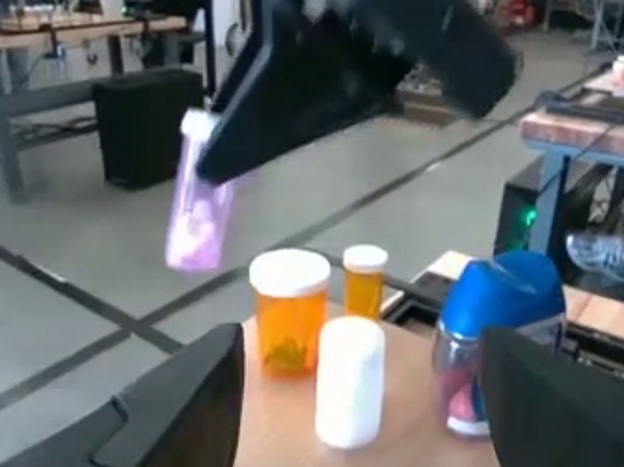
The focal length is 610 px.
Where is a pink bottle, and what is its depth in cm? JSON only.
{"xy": [192, 222], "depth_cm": 24.2}
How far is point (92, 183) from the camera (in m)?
3.251
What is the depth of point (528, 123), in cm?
160.4
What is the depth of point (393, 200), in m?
3.129
